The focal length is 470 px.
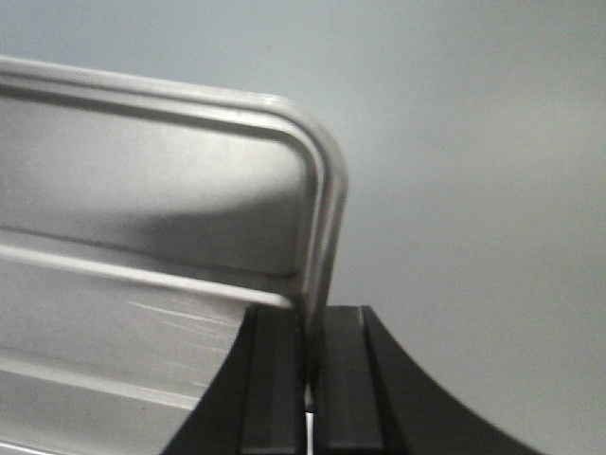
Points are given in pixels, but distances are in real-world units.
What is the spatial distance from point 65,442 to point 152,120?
12.0cm

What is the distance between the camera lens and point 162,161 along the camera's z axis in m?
0.11

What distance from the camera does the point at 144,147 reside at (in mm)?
114

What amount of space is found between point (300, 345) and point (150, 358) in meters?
0.05

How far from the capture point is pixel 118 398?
143 mm

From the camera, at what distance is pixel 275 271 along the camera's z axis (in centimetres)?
11.9

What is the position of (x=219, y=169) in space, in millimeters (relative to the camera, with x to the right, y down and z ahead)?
(-20, -10, 112)

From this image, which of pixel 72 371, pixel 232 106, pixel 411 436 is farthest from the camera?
pixel 72 371

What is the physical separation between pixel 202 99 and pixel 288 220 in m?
0.03

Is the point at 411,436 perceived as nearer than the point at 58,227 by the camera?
Yes

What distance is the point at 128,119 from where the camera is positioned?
0.359 feet

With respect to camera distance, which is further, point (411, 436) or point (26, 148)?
point (26, 148)

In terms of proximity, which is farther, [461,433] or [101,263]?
[101,263]

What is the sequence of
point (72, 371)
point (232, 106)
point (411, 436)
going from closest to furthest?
1. point (411, 436)
2. point (232, 106)
3. point (72, 371)

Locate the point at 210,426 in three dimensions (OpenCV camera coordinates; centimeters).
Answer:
(-1.4, 3.3, 7.2)

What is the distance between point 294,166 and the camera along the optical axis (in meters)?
0.11

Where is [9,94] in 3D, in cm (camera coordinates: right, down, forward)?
(-6.9, -2.7, 11.0)

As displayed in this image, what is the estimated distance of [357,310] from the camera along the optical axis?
0.11m

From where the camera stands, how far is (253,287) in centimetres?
11.6

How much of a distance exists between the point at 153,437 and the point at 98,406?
0.80 inches

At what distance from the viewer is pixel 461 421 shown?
7.0 centimetres

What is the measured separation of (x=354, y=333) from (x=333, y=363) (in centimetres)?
1.1
